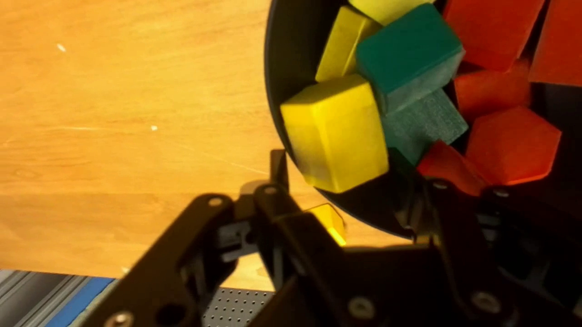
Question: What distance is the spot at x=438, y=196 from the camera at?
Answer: 10.9 cm.

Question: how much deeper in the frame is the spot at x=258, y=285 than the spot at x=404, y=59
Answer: The spot at x=258, y=285 is farther by 20.2 cm.

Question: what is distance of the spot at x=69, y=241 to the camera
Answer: Close to 39.1 cm.

